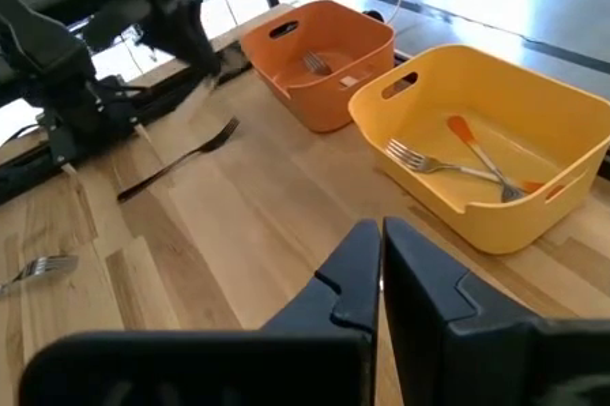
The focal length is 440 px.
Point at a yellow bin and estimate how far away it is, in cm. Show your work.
Position in the image: (543, 126)
Opposite edges: (407, 62), (578, 205)
Span in pixels = √((578 - 407)² + (205 - 62)²) = 223 px
True span ≈ 20.1 cm
Distance from the camera = focal length × true span / span in pixels = 440 × 20.1 / 223 = 39.7 cm
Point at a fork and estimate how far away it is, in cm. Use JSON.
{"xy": [48, 264], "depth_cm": 46.6}
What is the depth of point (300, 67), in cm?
64.4
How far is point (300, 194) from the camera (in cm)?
46.4
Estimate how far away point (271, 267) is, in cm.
40.1
